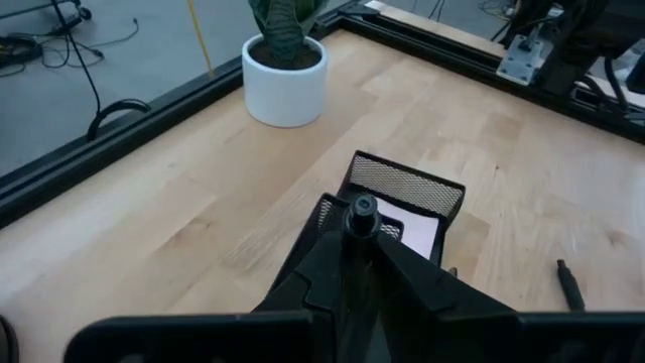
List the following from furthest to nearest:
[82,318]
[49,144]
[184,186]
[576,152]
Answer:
1. [49,144]
2. [576,152]
3. [184,186]
4. [82,318]

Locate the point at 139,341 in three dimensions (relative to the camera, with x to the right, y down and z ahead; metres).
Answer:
(-0.020, 0.017, 0.035)

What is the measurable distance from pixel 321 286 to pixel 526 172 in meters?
0.402

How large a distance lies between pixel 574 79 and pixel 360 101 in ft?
1.040

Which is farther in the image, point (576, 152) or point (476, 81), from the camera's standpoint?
point (476, 81)

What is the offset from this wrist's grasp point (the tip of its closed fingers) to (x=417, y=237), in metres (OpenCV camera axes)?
(0.074, 0.029, 0.188)

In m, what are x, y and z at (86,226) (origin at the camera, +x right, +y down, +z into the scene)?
(-0.203, 0.035, 0.274)

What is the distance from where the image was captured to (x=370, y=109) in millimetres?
437

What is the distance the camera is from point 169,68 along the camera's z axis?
2.005 m

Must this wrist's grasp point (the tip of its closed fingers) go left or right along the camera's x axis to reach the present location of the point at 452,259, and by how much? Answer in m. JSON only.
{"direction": "right", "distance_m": 0.105}

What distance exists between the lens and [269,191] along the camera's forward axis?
324mm

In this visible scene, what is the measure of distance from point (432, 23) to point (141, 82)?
70.92 inches

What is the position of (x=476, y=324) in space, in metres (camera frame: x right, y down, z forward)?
(0.020, 0.019, 0.044)

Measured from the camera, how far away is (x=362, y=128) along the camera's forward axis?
1.341 ft

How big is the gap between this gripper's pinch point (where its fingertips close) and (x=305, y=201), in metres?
0.214

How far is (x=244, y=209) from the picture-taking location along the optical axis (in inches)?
12.05

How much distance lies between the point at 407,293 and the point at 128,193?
1.012 ft

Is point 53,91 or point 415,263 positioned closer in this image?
point 415,263

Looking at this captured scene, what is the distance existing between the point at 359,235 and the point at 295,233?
0.206 meters

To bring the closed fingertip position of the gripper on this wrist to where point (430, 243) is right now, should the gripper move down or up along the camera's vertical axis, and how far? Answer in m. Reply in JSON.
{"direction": "down", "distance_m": 0.034}

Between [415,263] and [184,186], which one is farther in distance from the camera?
[184,186]

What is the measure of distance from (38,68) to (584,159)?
8.207 ft

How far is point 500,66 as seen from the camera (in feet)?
1.694

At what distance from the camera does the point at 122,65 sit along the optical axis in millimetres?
1971

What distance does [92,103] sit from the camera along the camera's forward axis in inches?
66.49

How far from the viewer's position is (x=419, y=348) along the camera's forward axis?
6.4 cm

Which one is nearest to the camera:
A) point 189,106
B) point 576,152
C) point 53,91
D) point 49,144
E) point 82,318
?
point 82,318
